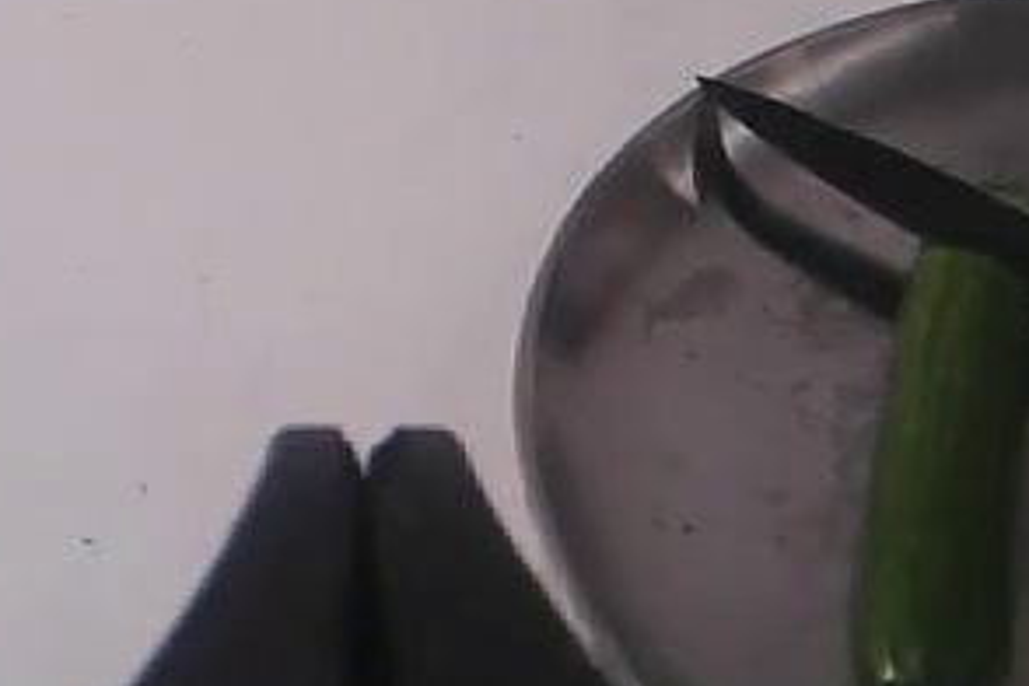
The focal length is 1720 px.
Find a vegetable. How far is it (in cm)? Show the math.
Location: (929, 617)
Endpoints: (857, 558), (1009, 581)
Span in pixels = √((1009 − 857)² + (581 − 558)²) = 154 px
Physical span ≈ 2.4 cm
Distance = focal length × physical span ÷ span in pixels = 1720 × 2.4 ÷ 154 = 26.8 cm
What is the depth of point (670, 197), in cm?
37.1
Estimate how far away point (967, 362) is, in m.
0.301
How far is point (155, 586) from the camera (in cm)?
30.7
